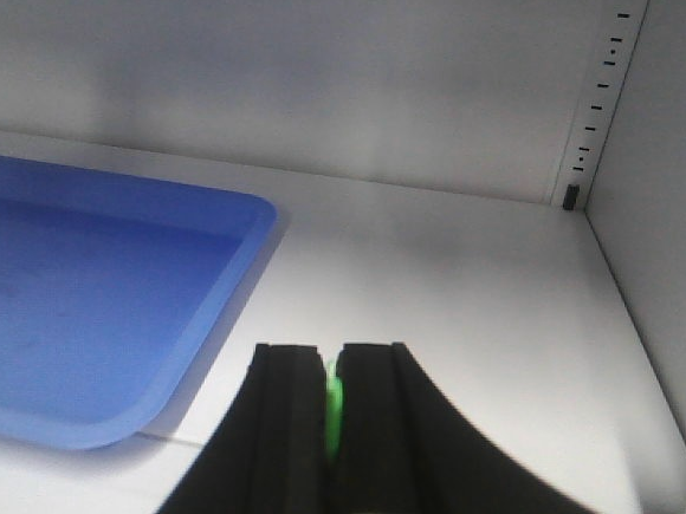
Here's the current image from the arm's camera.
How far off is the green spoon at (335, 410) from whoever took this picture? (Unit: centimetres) 9.9 cm from the camera.
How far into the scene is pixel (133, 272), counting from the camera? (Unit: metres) That's 0.410 m.
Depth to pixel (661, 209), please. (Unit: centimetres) Maybe 42.0 cm.
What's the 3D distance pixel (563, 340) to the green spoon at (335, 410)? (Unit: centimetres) Looks like 32.9 cm.
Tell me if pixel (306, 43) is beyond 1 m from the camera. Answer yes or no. no
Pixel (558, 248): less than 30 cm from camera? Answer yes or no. no
